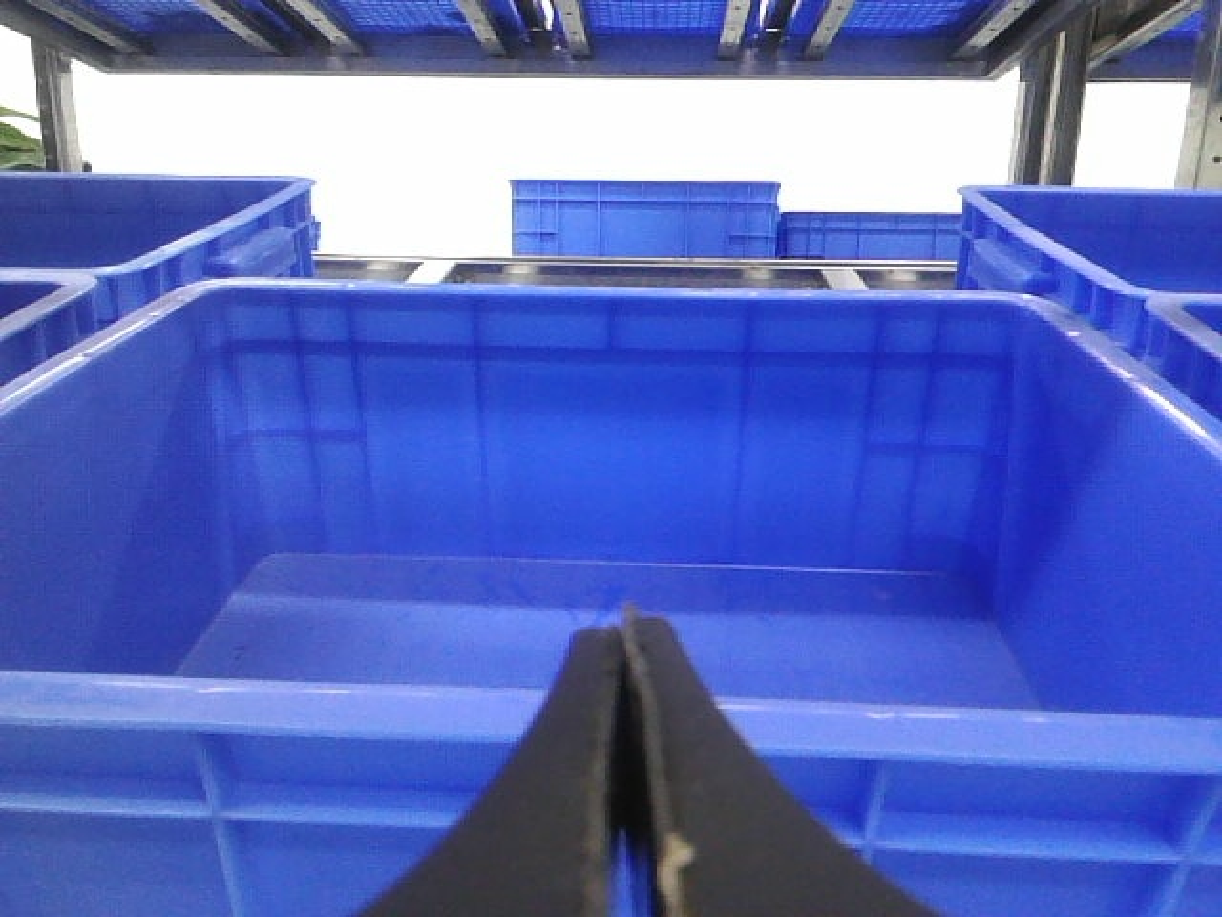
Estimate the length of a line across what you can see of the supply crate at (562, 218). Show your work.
Real span ≈ 41.7 cm
Opposite edges: (514, 218), (775, 220)
Apparent span = √((775 − 514)² + (220 − 218)²) = 261 px
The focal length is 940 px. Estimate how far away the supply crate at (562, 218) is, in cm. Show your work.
Depth = focal length × real span / apparent span = 940 × 41.7 / 261 = 150.2 cm
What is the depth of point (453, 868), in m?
0.067
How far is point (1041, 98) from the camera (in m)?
1.854
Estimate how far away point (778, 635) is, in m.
0.475
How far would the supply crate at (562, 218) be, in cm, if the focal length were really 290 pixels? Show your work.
Depth = focal length × real span / apparent span = 290 × 41.7 / 261 = 46.3 cm
